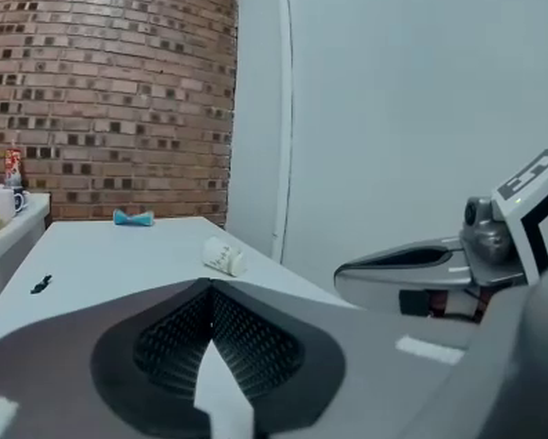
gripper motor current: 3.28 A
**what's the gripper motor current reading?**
3.28 A

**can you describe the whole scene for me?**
a dark, textured gripper is in the foreground, over a white tabletop with a white cup-like object lying on its side, a blue item and a small black item. there's a brick wall at the back and a plain pale wall on the right, with another gray mechanical arm or gripper in front of it. on the left, some mugs sit on a white ledge.

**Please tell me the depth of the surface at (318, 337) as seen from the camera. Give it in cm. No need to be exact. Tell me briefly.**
From the viewpoint of this photo, the surface at (318, 337) is 7 cm away.

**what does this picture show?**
a wrist camera view over a white table with a few small objects on it, with gripper parts in the foreground and a brick wall behind.

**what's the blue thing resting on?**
the white tabletop

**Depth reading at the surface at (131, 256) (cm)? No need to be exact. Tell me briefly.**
The distance between the lens and the surface at (131, 256) is 43 cm.

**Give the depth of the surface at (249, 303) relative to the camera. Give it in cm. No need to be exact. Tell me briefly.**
The camera is separated from the surface at (249, 303) by 9 cm.

